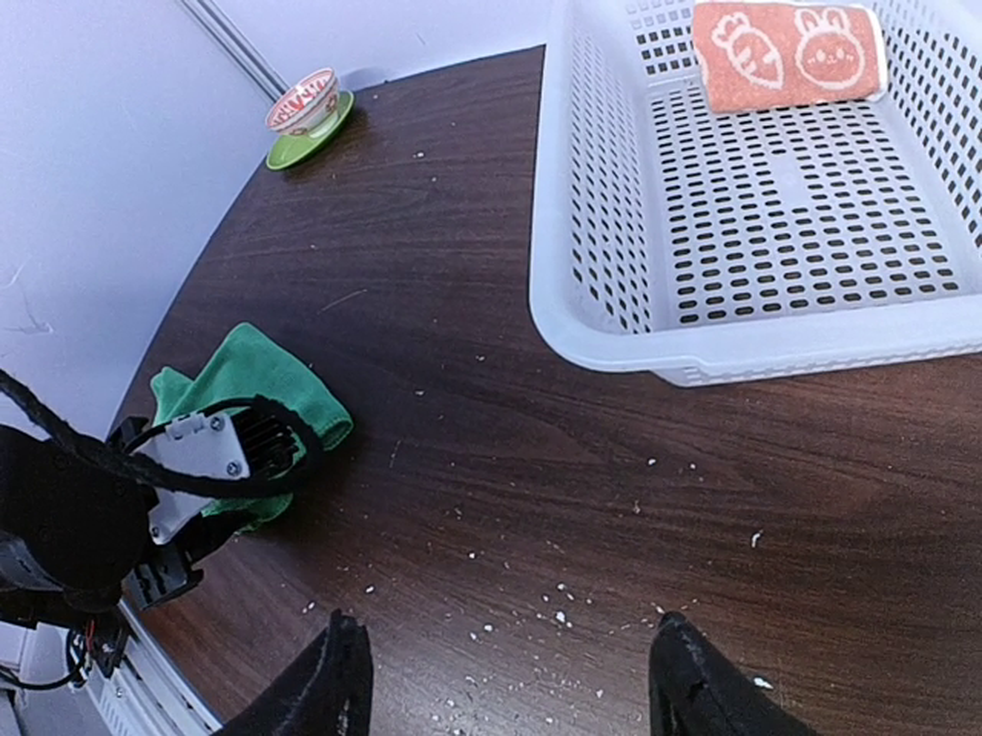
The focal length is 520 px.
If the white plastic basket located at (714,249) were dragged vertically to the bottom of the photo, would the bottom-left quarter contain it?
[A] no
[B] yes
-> A
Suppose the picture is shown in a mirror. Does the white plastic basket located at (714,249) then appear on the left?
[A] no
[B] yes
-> B
